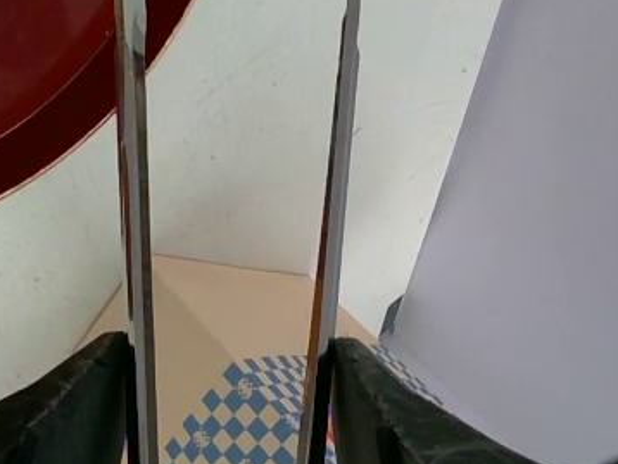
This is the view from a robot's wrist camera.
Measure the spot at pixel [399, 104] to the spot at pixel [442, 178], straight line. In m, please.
0.227
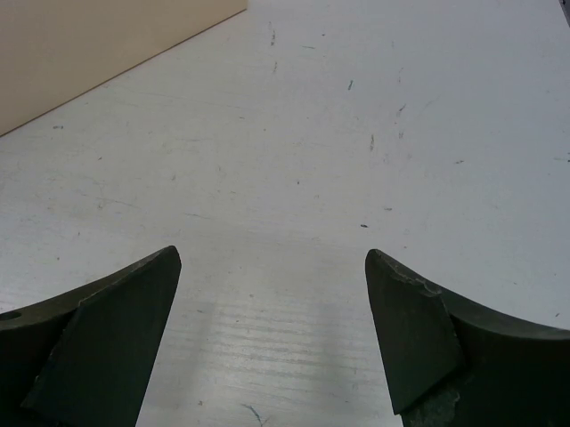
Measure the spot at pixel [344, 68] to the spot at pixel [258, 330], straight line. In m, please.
0.221
